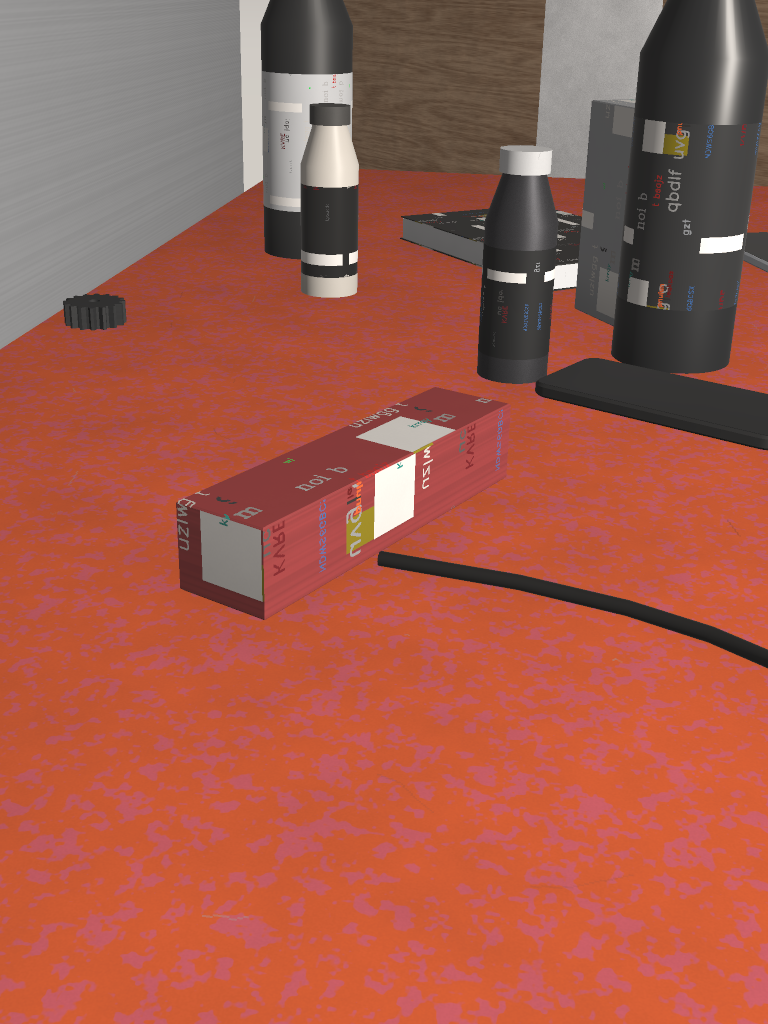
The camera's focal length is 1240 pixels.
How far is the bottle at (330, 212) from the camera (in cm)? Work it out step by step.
Physical span ≈ 13.9 cm
Endpoints: (330, 103), (330, 297)
Apparent span = 297 - 103 = 194 px
Depth = focal length × physical span / apparent span = 1240 × 13.9 / 194 = 88.8 cm
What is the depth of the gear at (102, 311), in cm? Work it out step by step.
Physical span ≈ 4.1 cm
Endpoints: (64, 314), (125, 310)
Apparent span = √((125 - 64)² + (314 - 310)²) = 61 px
Depth = focal length × physical span / apparent span = 1240 × 4.1 / 61 = 83.3 cm
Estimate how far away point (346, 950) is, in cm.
31.5
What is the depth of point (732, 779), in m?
0.39
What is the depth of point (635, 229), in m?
0.77
